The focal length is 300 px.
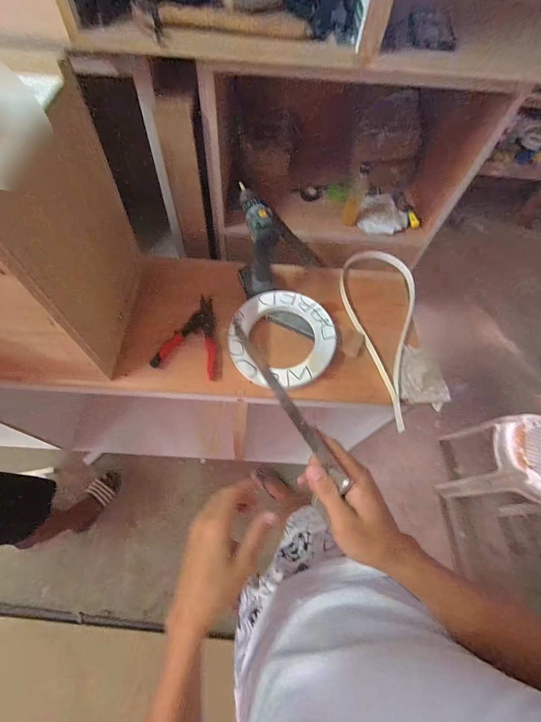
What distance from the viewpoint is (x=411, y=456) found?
59.60 inches

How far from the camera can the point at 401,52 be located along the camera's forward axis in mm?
836

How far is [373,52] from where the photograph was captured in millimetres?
614

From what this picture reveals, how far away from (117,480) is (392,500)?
4.292ft

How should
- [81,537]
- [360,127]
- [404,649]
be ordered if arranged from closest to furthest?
[404,649] < [360,127] < [81,537]

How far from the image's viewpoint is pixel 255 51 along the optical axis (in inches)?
24.96

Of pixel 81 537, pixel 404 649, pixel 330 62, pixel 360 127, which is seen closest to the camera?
pixel 404 649

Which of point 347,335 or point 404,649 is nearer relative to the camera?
point 404,649

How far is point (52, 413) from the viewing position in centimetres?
129.8

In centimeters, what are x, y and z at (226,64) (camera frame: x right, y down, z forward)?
(-9.4, -60.5, 64.7)

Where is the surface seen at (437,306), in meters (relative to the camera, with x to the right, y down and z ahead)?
(1.140, -0.359, 2.138)

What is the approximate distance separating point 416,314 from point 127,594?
2.356m

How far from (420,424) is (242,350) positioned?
1.277 metres

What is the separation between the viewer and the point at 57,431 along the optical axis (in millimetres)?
1310

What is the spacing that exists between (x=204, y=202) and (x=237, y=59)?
0.335m

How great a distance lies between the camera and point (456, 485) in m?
1.408

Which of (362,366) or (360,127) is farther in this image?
(360,127)

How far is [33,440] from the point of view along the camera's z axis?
122.1 cm

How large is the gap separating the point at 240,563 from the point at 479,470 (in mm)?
1547

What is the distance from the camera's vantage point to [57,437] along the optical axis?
1309mm

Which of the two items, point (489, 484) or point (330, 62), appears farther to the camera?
point (489, 484)

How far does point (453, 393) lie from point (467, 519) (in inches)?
27.54

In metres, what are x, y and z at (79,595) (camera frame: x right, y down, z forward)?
(-0.844, 1.043, 1.226)
